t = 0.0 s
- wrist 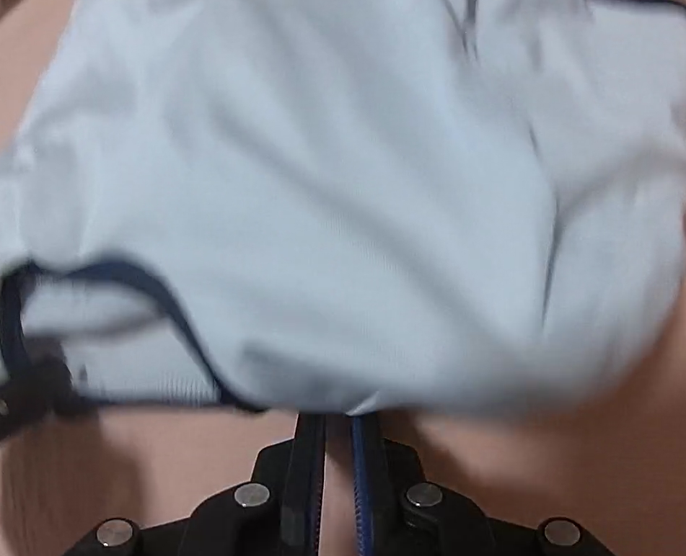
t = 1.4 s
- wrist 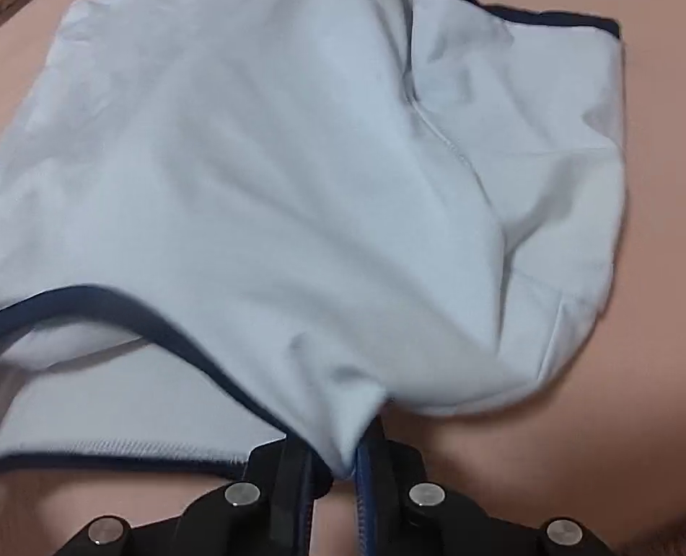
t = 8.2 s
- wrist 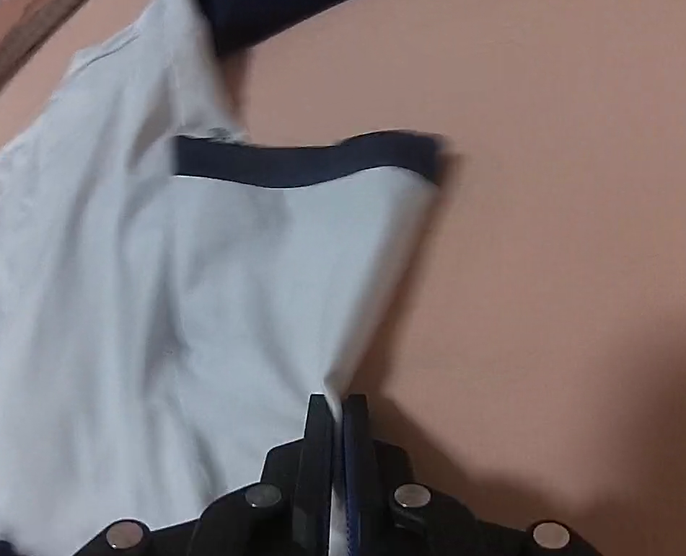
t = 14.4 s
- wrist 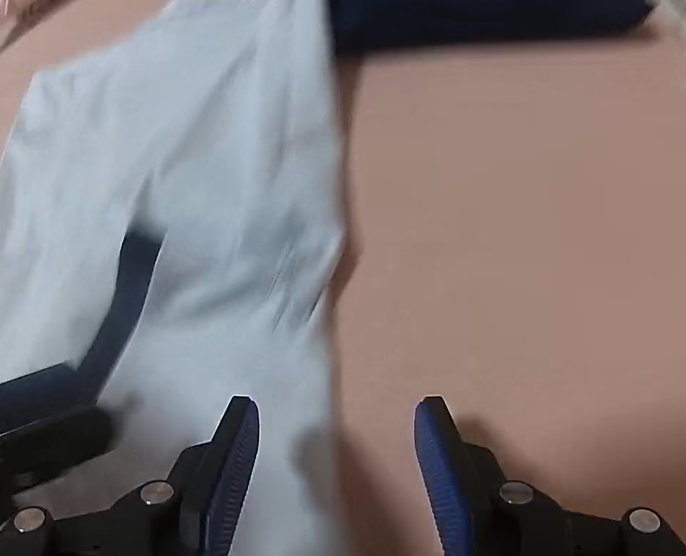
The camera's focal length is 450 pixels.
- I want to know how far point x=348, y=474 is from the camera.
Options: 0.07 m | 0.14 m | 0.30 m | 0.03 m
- 0.14 m
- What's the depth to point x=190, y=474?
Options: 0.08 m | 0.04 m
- 0.08 m
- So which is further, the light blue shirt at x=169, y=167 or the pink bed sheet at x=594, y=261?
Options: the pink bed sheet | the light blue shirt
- the light blue shirt
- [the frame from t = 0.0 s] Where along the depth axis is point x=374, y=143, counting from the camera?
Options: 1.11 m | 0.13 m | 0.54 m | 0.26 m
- 0.13 m
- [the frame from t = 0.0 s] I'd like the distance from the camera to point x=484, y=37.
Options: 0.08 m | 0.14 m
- 0.14 m
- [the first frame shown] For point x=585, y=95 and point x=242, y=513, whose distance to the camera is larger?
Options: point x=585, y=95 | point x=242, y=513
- point x=585, y=95
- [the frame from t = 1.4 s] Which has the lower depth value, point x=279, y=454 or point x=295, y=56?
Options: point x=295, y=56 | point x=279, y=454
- point x=279, y=454
